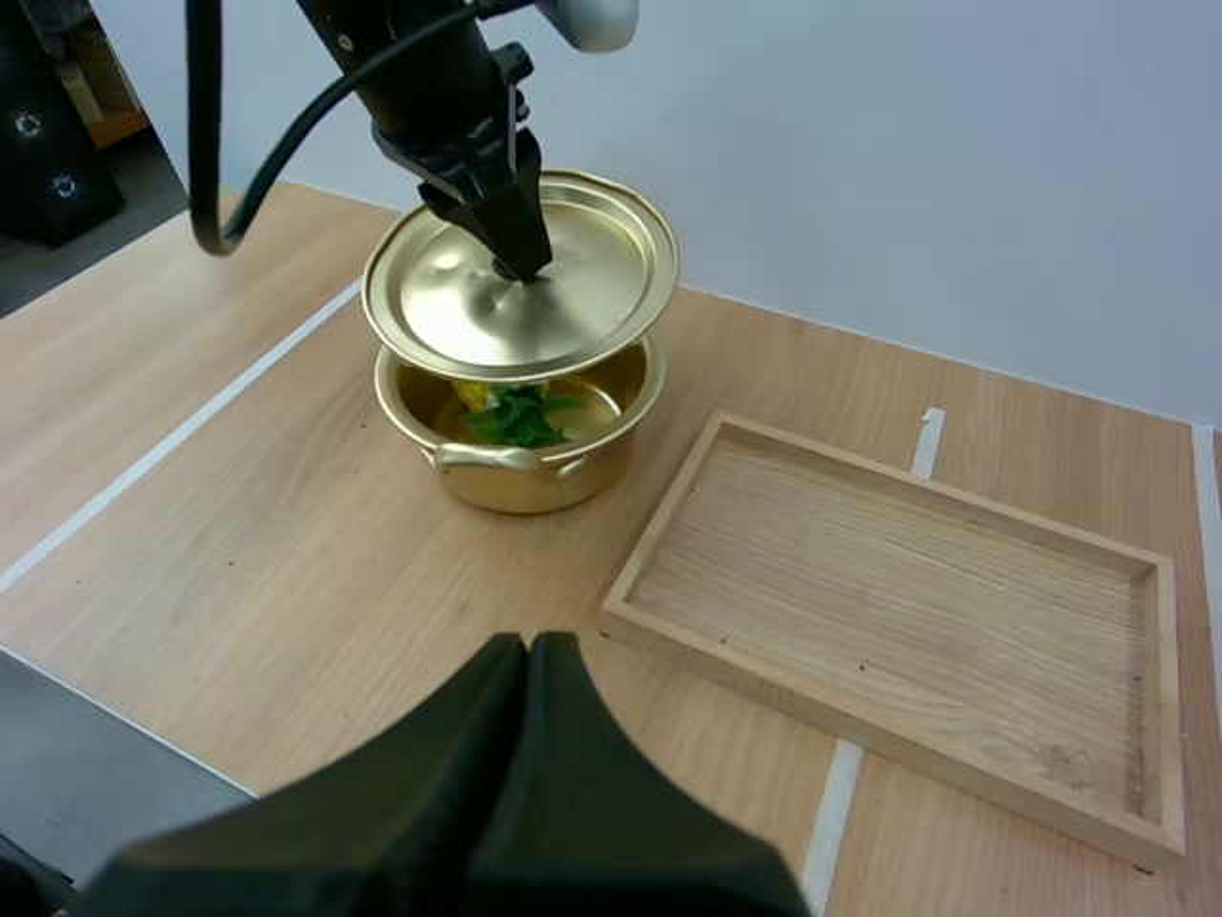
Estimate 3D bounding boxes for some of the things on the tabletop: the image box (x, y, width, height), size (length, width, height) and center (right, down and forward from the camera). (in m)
- wooden tray: [603, 415, 581, 454], [0.259, 0.163, 0.025], [0.146, 0.074, 0.383] m

